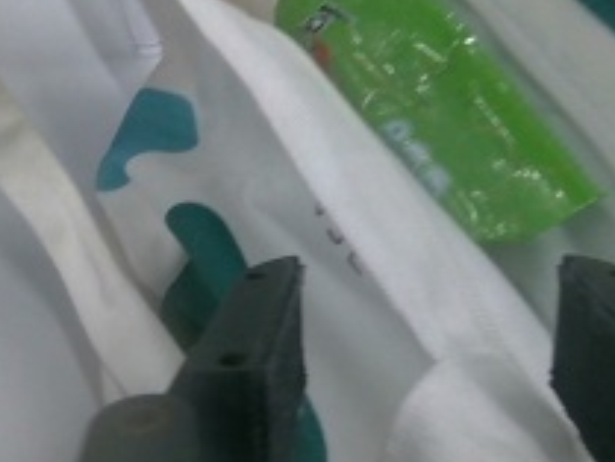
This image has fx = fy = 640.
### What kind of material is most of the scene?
Most of the scene is white fabric-like material with some teal printing.

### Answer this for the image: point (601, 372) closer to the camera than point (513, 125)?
yes

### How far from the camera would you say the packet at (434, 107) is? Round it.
16cm

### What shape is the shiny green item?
It is roughly rectangular and elongated.

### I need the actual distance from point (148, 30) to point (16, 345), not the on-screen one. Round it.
21cm

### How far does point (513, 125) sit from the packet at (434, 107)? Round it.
2cm

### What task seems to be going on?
The gripper seems to be handling white fabric, perhaps a bag, near a green packet.

